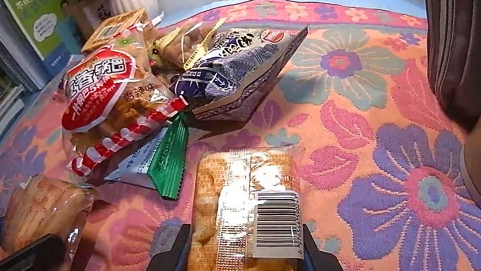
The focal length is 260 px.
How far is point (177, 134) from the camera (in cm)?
18.2
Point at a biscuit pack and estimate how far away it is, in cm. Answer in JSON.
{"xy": [41, 207], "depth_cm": 11.8}
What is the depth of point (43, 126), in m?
0.298
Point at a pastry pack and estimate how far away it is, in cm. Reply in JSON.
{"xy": [243, 232], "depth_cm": 9.2}
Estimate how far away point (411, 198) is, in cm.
12.5
